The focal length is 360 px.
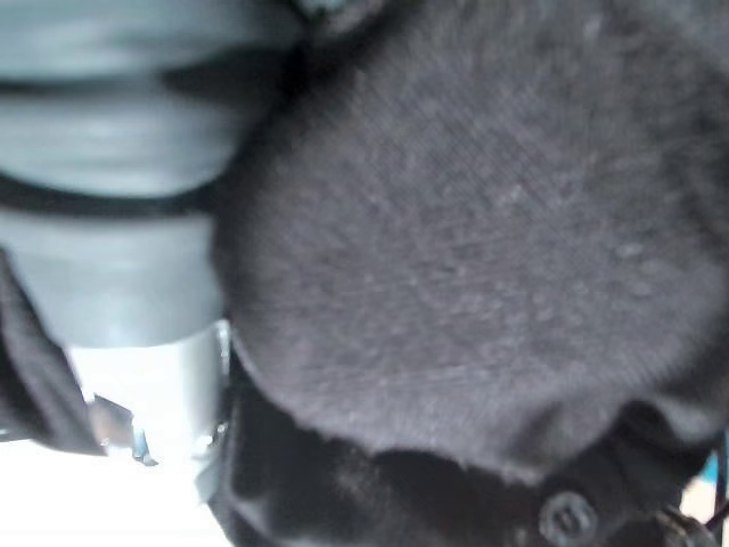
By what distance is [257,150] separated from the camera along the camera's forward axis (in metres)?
0.067

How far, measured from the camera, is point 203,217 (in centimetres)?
6.3

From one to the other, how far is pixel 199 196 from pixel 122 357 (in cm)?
3.6

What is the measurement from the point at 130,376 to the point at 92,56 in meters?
0.056

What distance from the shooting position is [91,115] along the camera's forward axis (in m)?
0.051

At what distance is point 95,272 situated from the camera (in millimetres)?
64

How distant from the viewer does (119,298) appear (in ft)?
0.216

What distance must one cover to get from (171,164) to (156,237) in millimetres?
13

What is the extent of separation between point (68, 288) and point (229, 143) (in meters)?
0.040

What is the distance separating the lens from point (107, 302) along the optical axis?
0.217ft

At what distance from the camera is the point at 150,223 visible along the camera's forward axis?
61 mm

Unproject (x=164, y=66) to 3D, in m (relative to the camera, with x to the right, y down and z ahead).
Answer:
(-0.025, -0.030, 0.049)

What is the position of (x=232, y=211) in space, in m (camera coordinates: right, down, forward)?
(-0.022, -0.015, 0.069)

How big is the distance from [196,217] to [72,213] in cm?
1.9

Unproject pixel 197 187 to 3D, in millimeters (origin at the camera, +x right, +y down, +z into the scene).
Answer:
(-25, -17, 61)

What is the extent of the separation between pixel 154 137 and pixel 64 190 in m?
0.019

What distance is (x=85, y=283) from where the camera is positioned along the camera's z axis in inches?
2.56

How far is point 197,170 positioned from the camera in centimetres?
5.9
